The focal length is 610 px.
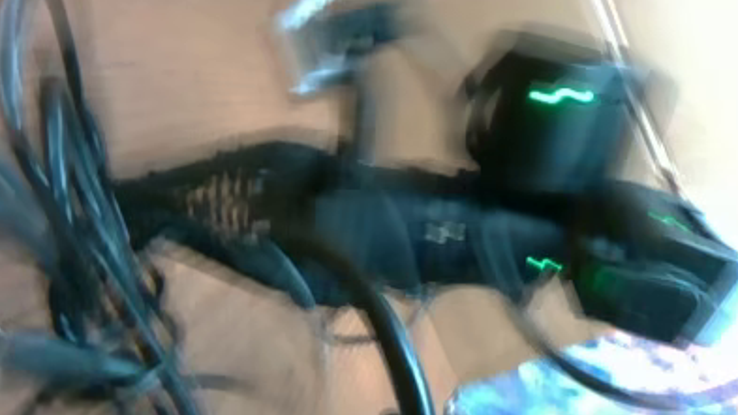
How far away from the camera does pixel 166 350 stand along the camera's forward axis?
0.37m

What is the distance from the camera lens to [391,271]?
0.27m

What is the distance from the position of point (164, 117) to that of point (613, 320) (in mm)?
371

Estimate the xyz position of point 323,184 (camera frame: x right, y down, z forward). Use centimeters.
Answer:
(-1.7, -0.9, 25.2)

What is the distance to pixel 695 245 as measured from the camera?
0.27 meters

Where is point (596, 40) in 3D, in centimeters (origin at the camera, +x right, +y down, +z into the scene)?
(34.2, -25.1, 89.0)

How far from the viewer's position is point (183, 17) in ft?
1.99

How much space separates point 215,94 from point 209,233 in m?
0.37

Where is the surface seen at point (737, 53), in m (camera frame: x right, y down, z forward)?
(0.546, -0.229, 0.853)

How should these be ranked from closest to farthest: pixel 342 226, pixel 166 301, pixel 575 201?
1. pixel 342 226
2. pixel 575 201
3. pixel 166 301

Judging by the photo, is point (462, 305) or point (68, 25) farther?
point (462, 305)

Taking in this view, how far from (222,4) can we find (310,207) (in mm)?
538

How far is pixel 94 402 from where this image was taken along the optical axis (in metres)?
0.31

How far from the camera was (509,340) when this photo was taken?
1.01 m

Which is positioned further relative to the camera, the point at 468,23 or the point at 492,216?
the point at 468,23

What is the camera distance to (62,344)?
30.3 centimetres

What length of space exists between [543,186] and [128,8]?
400 millimetres

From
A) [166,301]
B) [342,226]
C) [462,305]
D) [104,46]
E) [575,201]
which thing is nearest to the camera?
[342,226]

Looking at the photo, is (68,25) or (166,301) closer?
(166,301)

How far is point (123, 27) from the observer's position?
49.6 cm

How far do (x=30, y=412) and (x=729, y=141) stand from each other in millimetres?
935

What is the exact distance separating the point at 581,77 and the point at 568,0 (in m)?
0.72

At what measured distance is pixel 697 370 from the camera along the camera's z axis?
3.054ft
